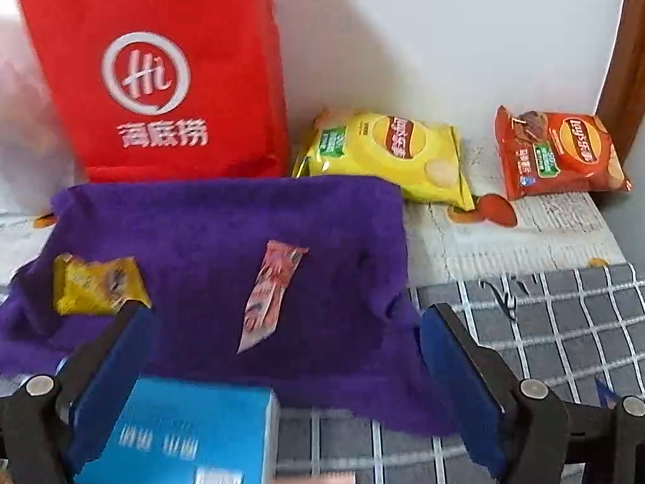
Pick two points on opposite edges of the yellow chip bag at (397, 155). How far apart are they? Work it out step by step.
Real size ≈ 16.2 cm
Edges: (312, 139), (460, 168)
Size in the image = √((460 - 312)² + (168 - 139)²) = 151 px
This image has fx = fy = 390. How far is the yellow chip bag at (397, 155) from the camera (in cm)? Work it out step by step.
Depth = focal length · real size / size in the image = 390 · 16.2 / 151 = 41.8 cm
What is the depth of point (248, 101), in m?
0.336
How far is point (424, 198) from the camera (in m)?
0.386
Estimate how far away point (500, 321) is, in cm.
28.4
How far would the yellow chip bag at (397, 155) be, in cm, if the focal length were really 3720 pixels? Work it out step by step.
Depth = focal length · real size / size in the image = 3720 · 16.2 / 151 = 399.1 cm
